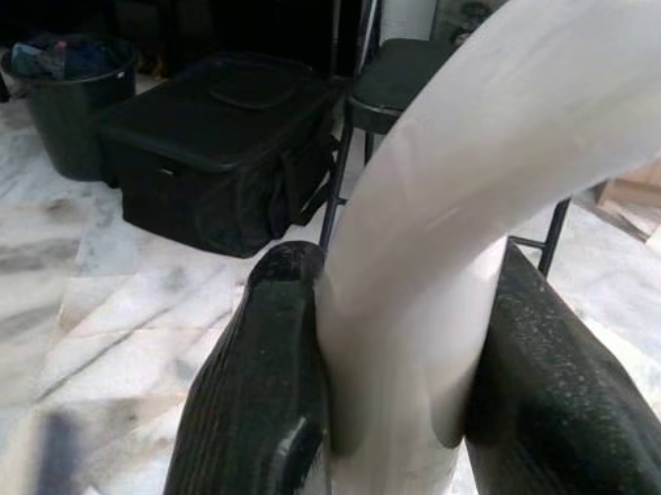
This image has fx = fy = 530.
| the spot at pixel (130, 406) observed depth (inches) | 32.2 |
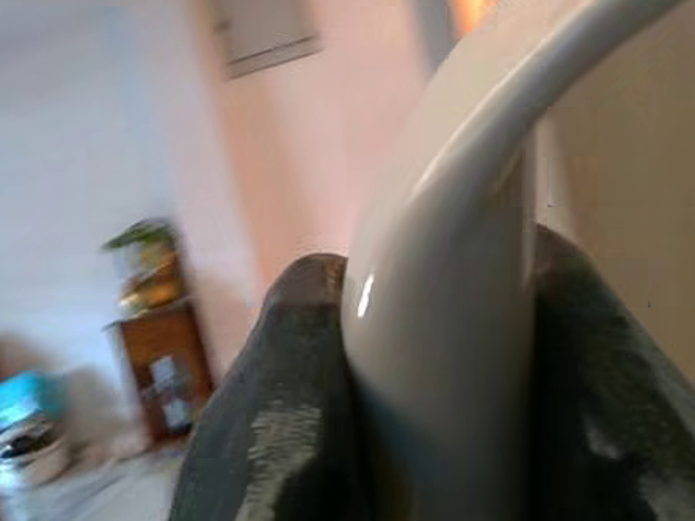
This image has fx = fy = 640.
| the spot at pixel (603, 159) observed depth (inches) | 33.6 |
